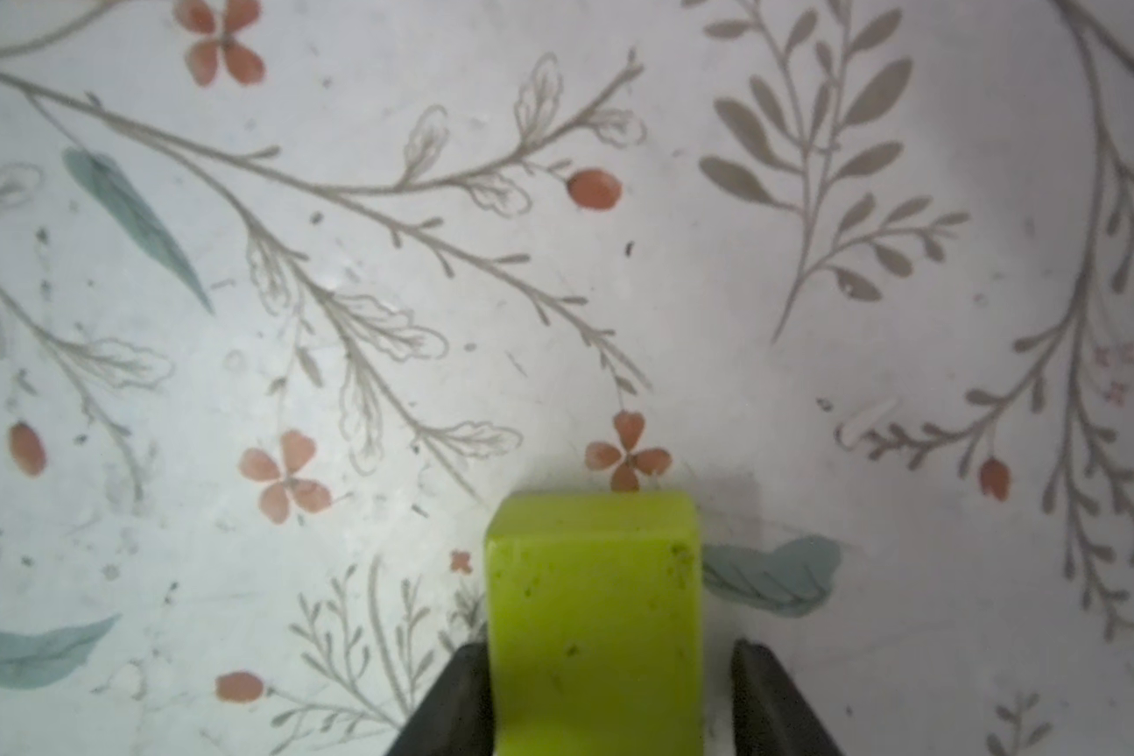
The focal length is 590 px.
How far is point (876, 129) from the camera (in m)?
0.086
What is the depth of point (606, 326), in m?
0.090
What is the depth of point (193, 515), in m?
0.095
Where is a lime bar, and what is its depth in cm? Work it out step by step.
Pixel: (593, 561)
Opposite edges: (493, 691), (702, 688)
Size in pixels = √((702 − 493)² + (691 − 688)²) = 209 px
True size ≈ 2.9 cm
Distance = focal length × true size / size in pixels = 590 × 2.9 / 209 = 8.2 cm
